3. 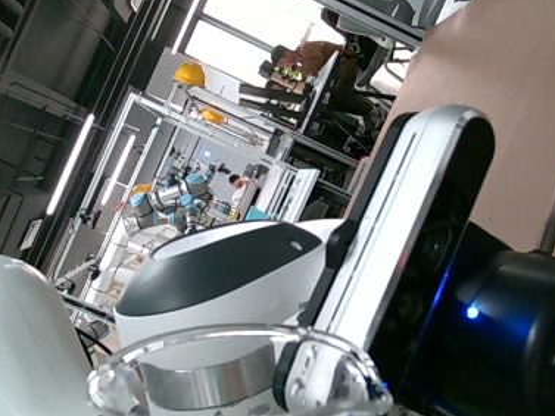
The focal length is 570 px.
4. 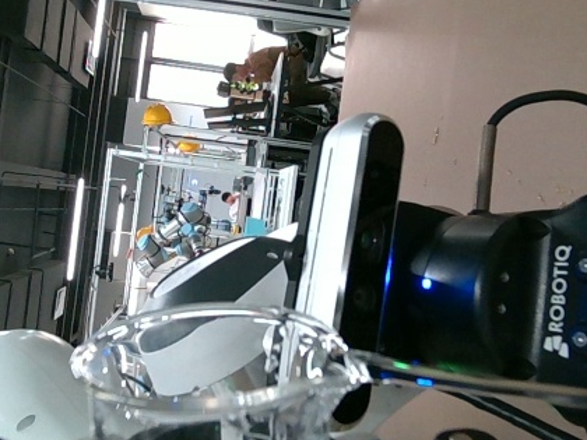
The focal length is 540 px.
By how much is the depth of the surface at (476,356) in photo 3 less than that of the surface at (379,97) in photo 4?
87.6 cm.
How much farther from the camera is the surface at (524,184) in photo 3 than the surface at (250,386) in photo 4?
48.6 cm.
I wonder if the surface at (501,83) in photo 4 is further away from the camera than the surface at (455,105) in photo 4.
No.
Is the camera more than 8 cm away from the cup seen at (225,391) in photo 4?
Yes.
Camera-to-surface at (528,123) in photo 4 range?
About 53.3 cm.
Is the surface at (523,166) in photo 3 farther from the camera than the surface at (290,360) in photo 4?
Yes.
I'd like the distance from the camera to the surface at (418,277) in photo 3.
About 20.4 cm.
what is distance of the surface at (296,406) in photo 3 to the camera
About 15.4 cm.
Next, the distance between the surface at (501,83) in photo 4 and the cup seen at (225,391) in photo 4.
About 56.9 cm.
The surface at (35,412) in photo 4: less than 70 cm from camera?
Yes.
